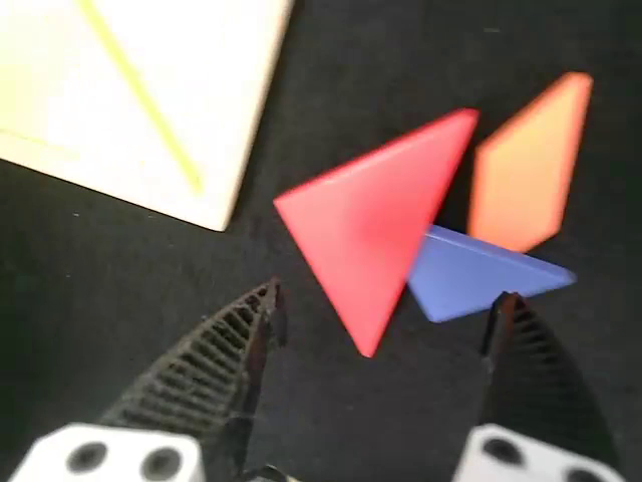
* **the violet-blue triangle seen at (482, 280) depth:** 0.16 meters.
* **the orange parallelogram length estimate:** 0.05 meters.
* **the orange parallelogram range from camera:** 0.15 meters.
* **object width the orange parallelogram:** 0.03 meters.
